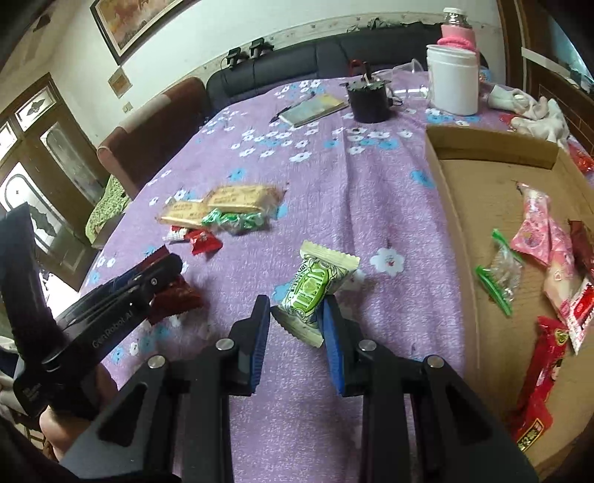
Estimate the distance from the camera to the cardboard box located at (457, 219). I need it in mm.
approximately 111 millimetres
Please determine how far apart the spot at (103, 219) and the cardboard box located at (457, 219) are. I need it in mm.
approximately 2242 millimetres
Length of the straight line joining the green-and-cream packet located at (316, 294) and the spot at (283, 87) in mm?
approximately 584 millimetres
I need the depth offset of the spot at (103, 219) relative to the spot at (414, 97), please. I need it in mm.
approximately 1181 millimetres
